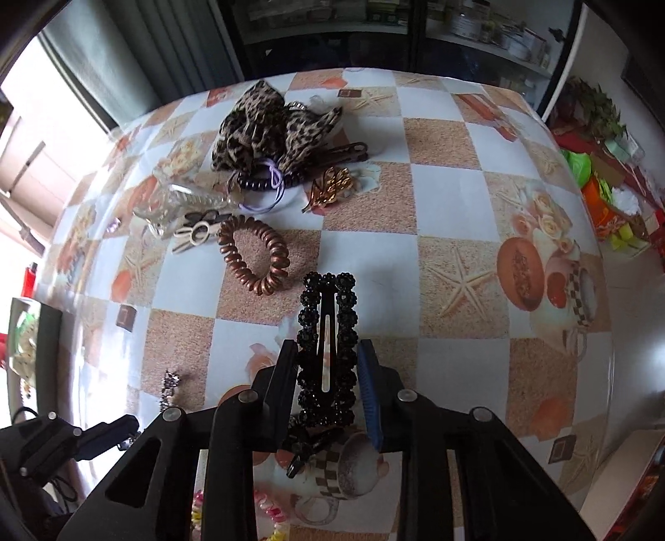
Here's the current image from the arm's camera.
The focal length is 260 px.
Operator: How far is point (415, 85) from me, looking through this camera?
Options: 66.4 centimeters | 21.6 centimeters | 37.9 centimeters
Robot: 21.6 centimeters
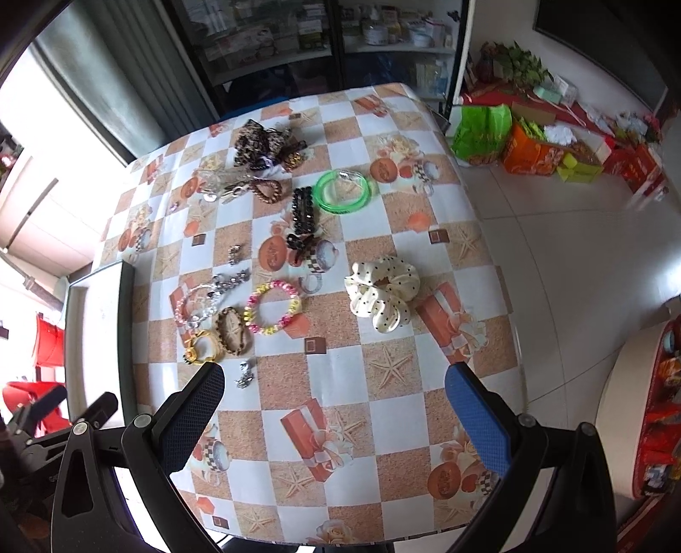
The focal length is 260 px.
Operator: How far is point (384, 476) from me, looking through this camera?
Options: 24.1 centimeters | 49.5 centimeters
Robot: 24.1 centimeters
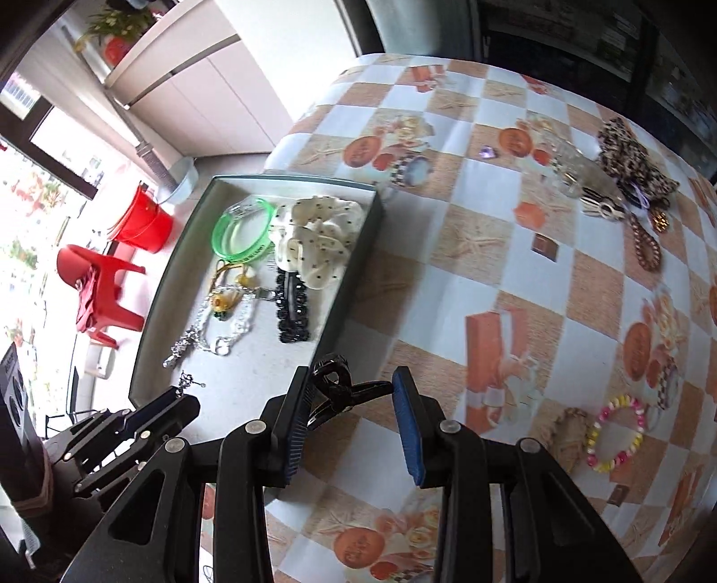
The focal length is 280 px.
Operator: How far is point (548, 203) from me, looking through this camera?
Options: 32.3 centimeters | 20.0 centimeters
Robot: 20.0 centimeters
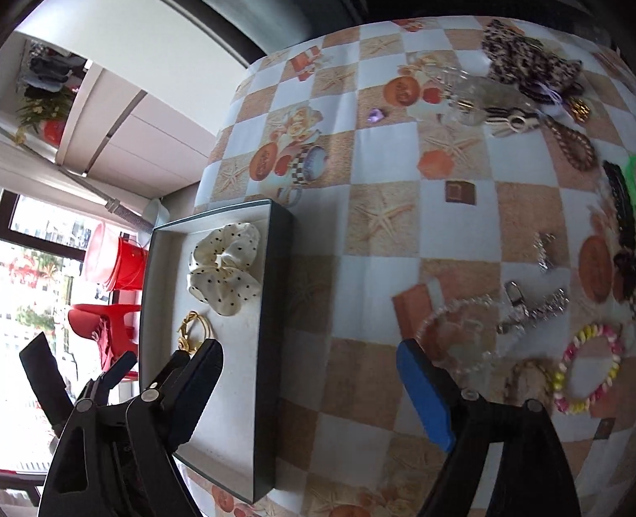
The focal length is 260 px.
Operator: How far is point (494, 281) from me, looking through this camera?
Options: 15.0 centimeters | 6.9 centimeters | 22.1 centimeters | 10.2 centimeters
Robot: 15.0 centimeters
